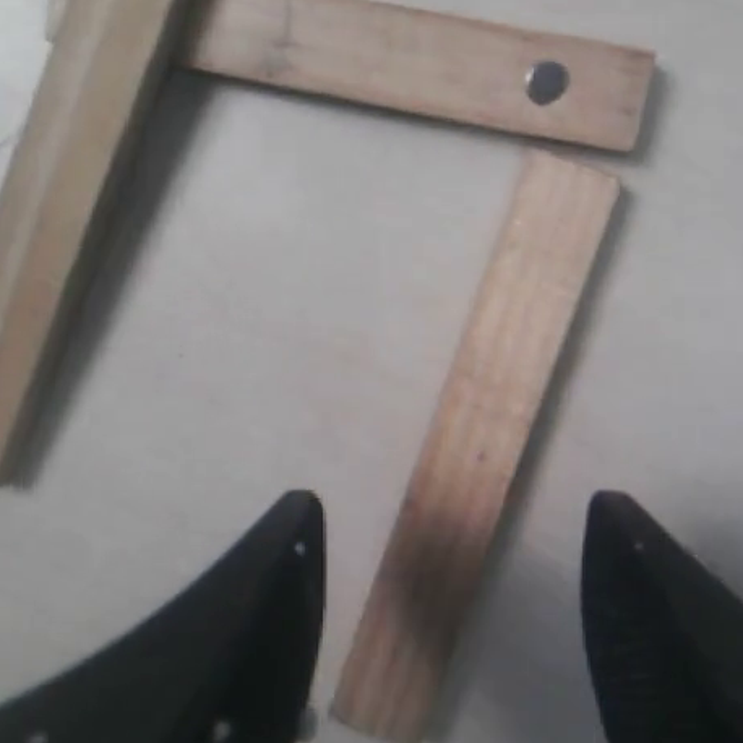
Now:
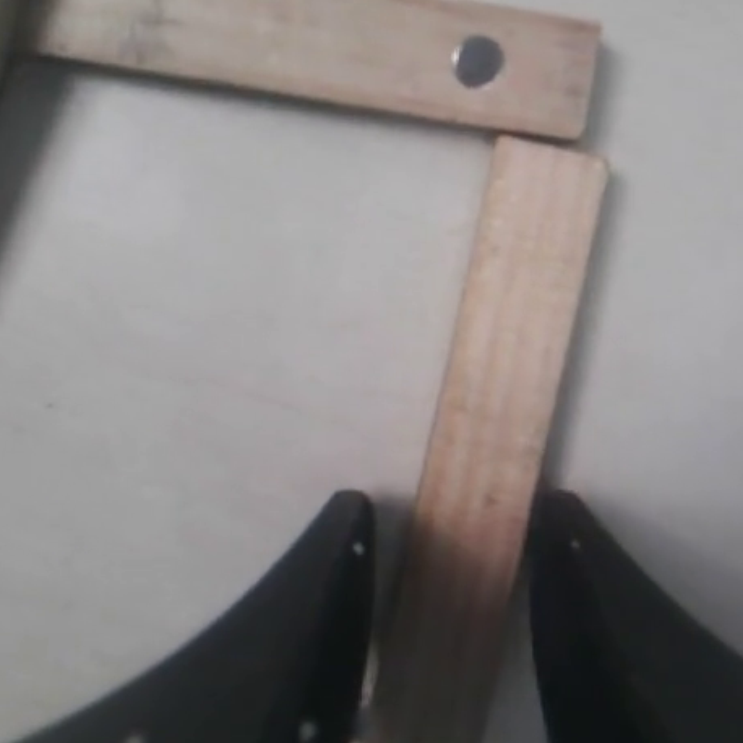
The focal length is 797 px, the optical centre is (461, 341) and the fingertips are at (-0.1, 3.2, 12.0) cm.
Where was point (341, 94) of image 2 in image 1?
[430, 108]
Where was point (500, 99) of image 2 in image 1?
[564, 115]
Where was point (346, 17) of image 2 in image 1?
[440, 43]
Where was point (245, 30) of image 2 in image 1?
[356, 52]
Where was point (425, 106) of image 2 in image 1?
[501, 120]
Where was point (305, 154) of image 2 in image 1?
[393, 157]
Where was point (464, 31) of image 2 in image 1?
[537, 56]
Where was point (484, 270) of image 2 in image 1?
[502, 261]
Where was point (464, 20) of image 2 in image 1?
[538, 47]
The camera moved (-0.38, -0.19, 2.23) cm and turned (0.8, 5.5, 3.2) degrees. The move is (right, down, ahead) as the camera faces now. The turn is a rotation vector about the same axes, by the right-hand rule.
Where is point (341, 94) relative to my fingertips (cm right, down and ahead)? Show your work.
Match in image 1: (430, 108)
Lens distortion: small
Corrected for the turn = (430, 108) rotated by (-0.8, -5.5, -3.2) degrees = (340, 122)
Disparity in y = 122 - 94 = 28 px
Pixels from centre = 122 - 341 = -219 px
Depth = (focal length * move down - pixels from centre * move ahead) / disparity = (797 * (-0.19) - (-219) * 2.23) / 28 = (-151.43 - (-488.37)) / 28 = 336.94 / 28 = 12.0 cm
Right of the camera = (x - centre x) * depth / focal length = (341 - 461) * 12.0 / 797 = -1.8 cm
Down from the camera = (y - centre y) * depth / focal length = (94 - 341) * 12.0 / 797 = -3.7 cm
Offset = (right, down, depth) - fingertips = (-1.8, -3.7, 12.0) - (-0.1, 3.2, 12.0) = (-1.7, -6.9, 0.0) cm
Between the fingers? no
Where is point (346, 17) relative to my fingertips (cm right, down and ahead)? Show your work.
Match in image 1: (440, 43)
Lens distortion: small
Corrected for the turn = (440, 43) rotated by (-0.8, -5.5, -3.2) degrees = (347, 57)
Disparity in y = 57 - 17 = 40 px
Pixels from centre = 57 - 341 = -284 px
Depth = (focal length * move down - pixels from centre * move ahead) / disparity = (797 * (-0.19) - (-284) * 2.23) / 40 = (-151.43 - (-633.32)) / 40 = 481.89 / 40 = 12.0 cm
Right of the camera = (x - centre x) * depth / focal length = (346 - 461) * 12.0 / 797 = -1.7 cm
Down from the camera = (y - centre y) * depth / focal length = (17 - 341) * 12.0 / 797 = -4.9 cm
Offset = (right, down, depth) - fingertips = (-1.7, -4.9, 12.0) - (-0.1, 3.2, 12.0) = (-1.6, -8.1, 0.0) cm
Between the fingers? no
